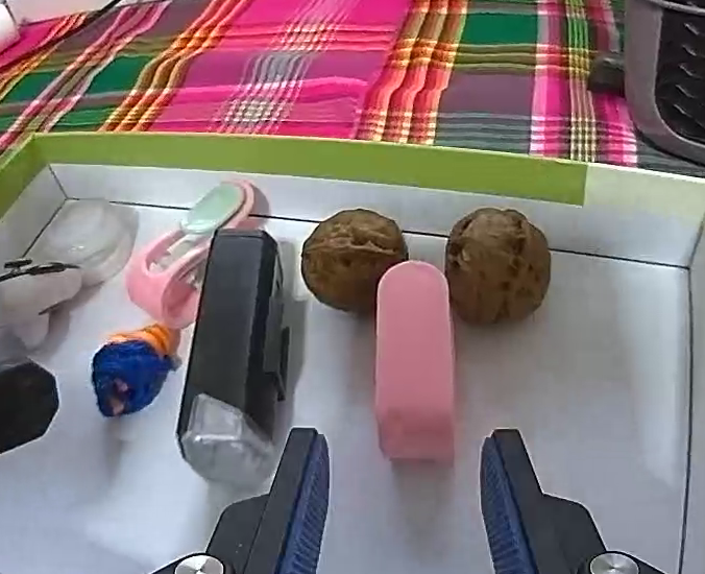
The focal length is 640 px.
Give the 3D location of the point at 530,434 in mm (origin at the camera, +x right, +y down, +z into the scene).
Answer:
(43, 37, 151)

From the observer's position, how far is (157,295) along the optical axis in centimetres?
17.9

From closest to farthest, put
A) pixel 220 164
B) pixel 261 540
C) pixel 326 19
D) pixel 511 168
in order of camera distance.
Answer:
pixel 261 540 → pixel 511 168 → pixel 220 164 → pixel 326 19

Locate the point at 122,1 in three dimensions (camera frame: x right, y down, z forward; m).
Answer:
(-0.161, -0.195, 0.391)

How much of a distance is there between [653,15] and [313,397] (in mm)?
152

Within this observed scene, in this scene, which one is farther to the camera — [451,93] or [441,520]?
[451,93]

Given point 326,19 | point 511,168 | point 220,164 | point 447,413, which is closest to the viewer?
point 447,413

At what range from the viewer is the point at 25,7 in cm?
41.1

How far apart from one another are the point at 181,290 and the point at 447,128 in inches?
4.60

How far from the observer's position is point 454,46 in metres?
0.279

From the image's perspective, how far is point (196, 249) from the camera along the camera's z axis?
0.184 meters

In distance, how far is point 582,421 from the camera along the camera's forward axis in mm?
151

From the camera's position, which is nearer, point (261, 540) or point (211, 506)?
point (261, 540)

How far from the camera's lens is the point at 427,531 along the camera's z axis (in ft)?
0.461

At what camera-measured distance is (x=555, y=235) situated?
0.181 m

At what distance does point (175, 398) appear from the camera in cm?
17.7

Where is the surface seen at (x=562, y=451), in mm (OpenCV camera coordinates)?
(51, 40, 147)

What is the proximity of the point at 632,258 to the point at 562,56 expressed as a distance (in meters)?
0.125

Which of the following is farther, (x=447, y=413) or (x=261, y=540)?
(x=447, y=413)

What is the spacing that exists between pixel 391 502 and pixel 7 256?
172 mm

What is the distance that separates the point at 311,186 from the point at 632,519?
131mm

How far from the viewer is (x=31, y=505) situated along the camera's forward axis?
6.33 inches
